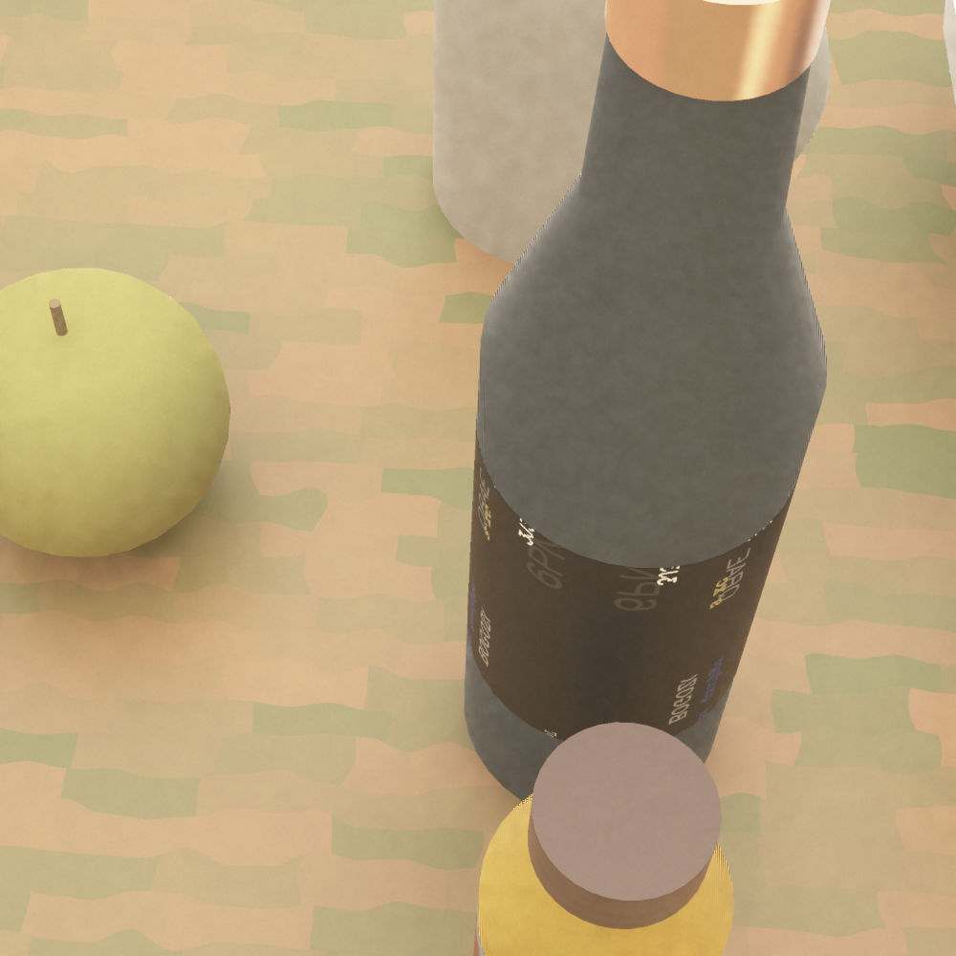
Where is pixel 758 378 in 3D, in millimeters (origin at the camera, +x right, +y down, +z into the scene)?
(45, -16, 294)

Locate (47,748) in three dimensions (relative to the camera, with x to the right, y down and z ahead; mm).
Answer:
(-99, 62, 426)

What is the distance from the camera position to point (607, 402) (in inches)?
11.59

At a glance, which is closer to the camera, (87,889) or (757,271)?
(757,271)

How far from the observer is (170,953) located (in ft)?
1.314

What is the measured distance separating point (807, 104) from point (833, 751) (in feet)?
0.514

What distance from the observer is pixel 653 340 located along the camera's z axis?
11.23 inches

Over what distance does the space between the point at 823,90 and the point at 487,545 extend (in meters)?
0.168

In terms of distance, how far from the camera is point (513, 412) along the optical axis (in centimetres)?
30.9

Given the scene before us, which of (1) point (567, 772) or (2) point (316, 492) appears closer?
(1) point (567, 772)

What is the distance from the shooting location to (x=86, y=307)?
0.416 m

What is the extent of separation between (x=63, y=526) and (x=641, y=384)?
0.175m

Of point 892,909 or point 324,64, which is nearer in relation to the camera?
point 892,909

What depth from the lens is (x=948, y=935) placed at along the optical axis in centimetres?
40.7

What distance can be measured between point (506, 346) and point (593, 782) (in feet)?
0.239

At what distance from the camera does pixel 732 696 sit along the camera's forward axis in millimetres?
438

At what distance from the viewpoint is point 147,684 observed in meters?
0.435
